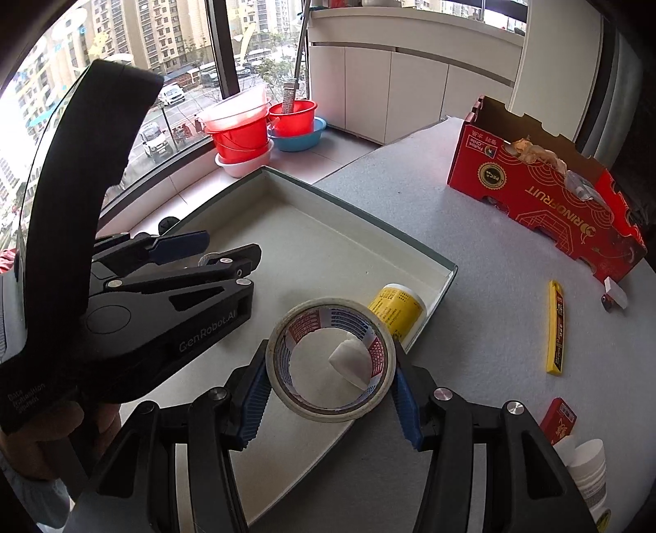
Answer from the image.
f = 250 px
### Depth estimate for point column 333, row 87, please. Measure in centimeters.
approx. 115.0 centimeters

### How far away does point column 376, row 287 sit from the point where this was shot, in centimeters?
approx. 19.0 centimeters

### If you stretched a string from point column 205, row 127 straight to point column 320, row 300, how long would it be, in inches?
approx. 49.6 inches

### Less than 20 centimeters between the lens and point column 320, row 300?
yes

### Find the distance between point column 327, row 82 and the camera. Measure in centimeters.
approx. 114.7 centimeters

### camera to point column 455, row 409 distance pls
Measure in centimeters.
approx. 6.3 centimeters

